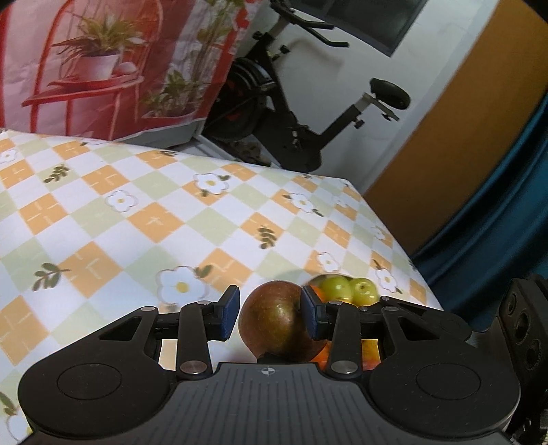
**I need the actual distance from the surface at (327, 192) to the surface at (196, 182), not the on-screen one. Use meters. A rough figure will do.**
approx. 0.31 m

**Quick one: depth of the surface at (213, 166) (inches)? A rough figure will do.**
approx. 18 in

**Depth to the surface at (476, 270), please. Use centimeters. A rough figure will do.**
approx. 57 cm

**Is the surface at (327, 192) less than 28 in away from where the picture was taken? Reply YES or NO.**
YES

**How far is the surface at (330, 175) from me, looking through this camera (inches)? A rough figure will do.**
approx. 60 in

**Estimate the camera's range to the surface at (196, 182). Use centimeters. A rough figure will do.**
approx. 40 cm

